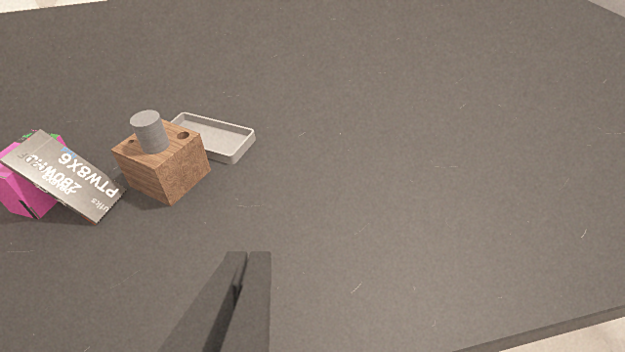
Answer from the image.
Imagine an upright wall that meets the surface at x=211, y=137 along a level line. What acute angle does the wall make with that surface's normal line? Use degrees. 0
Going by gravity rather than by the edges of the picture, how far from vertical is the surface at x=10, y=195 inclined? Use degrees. 0
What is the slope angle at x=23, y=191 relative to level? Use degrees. 90
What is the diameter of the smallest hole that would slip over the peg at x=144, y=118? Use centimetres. 3
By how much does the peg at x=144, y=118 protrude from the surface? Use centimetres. 4
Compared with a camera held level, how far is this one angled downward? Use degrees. 44
